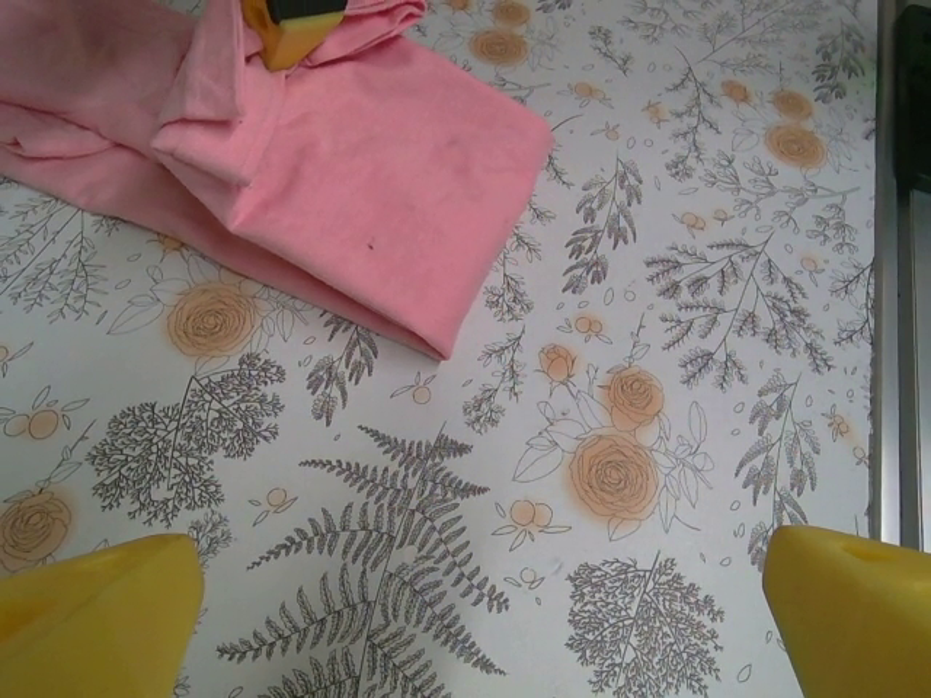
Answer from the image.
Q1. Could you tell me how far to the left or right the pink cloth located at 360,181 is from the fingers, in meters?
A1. From here, 0.054 m to the left.

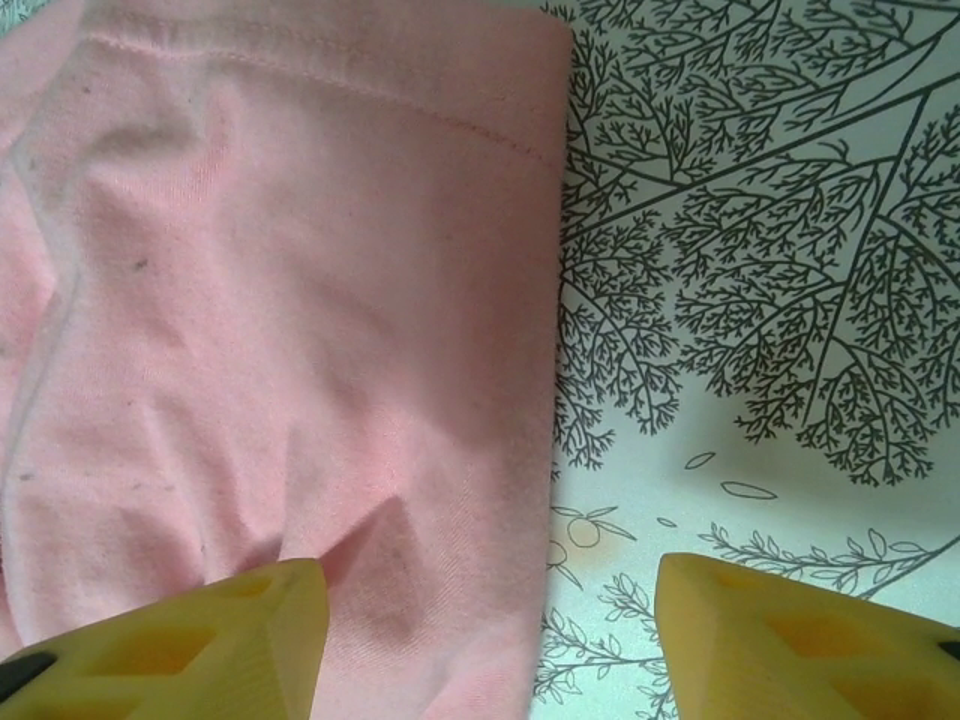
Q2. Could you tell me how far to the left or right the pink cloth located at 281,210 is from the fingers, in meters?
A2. From here, 0.041 m to the left.

